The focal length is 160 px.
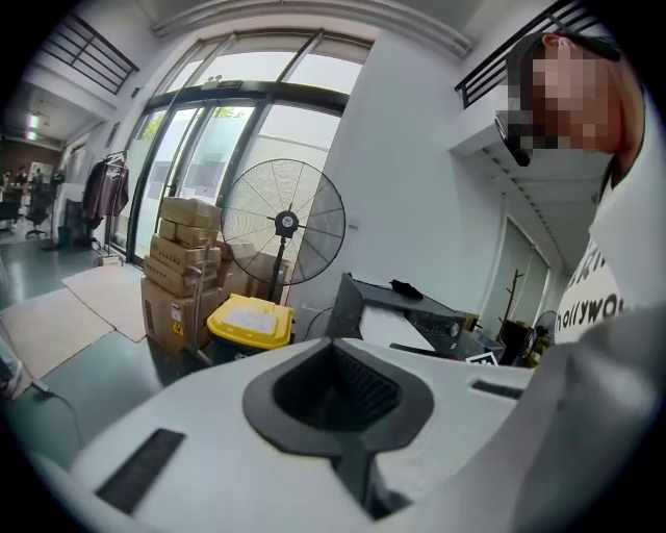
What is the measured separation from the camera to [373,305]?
58.1 cm

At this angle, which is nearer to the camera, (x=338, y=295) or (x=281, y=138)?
(x=338, y=295)

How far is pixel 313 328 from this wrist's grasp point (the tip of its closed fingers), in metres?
1.265

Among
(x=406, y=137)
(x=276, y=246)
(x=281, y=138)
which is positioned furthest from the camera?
(x=281, y=138)

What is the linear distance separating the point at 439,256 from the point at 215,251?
6.372ft

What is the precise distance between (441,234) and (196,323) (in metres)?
2.097

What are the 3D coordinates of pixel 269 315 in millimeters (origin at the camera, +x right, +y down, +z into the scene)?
(-335, 267, 771)

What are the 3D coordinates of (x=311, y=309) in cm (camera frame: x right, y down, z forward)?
(-17.2, 36.3, 124.6)

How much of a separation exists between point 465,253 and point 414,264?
0.725 metres

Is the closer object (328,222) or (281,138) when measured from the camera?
(328,222)

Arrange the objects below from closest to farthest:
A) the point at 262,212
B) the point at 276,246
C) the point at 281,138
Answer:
the point at 262,212 < the point at 276,246 < the point at 281,138

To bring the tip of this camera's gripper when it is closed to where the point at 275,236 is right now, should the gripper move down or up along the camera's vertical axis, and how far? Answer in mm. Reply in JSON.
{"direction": "up", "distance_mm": 237}

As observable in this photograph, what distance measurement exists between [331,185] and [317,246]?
1.371ft

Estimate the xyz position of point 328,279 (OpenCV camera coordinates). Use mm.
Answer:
(-38, 123, 1347)

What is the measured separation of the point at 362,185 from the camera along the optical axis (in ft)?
4.147

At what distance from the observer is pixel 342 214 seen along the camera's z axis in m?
1.047

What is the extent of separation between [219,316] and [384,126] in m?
1.978

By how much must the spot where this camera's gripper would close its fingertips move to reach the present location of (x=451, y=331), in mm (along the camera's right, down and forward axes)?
(554, 262, 500)

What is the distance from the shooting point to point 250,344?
1.885 ft

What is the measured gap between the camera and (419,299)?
84.5 cm

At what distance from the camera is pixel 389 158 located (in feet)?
4.085

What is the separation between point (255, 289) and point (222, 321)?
124.1 centimetres

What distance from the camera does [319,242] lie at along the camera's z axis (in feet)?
3.456

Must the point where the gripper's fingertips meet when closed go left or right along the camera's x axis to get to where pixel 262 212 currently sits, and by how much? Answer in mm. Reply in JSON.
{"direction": "left", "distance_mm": 439}

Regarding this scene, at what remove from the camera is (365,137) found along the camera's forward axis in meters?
1.196

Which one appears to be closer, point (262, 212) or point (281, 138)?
point (262, 212)

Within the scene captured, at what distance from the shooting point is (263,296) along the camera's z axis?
1776 millimetres
